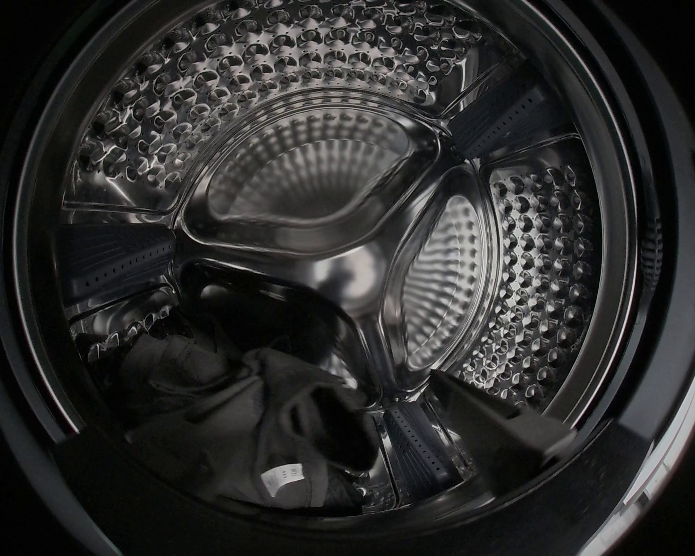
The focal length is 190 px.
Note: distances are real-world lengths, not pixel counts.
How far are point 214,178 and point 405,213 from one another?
26.2cm

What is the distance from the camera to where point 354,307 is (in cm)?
21.7

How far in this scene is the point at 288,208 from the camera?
215 millimetres

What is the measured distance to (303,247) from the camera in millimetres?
208

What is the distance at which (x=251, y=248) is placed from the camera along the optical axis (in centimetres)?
21.3

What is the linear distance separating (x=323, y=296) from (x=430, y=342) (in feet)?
0.67

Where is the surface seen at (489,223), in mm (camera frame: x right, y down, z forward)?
(236, -90, 258)

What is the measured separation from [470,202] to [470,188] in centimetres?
2.2

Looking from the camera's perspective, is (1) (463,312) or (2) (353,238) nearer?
(2) (353,238)

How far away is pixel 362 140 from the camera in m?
0.23

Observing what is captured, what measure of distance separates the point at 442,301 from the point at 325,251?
8.07 inches

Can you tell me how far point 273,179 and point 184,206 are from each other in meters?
0.14

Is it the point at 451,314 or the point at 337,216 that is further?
the point at 451,314

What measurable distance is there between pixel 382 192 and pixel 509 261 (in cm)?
22.9

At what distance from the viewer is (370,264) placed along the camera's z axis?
0.708ft

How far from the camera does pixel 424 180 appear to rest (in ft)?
0.76

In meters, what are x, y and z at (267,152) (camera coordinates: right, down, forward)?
(-0.109, -0.172, 0.217)

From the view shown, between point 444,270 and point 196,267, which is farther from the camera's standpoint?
point 444,270

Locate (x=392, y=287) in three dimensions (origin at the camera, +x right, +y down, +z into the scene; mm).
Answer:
(57, 12, 232)

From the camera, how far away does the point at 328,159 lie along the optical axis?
22.6 cm

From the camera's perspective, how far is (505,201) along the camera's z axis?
8.54 inches
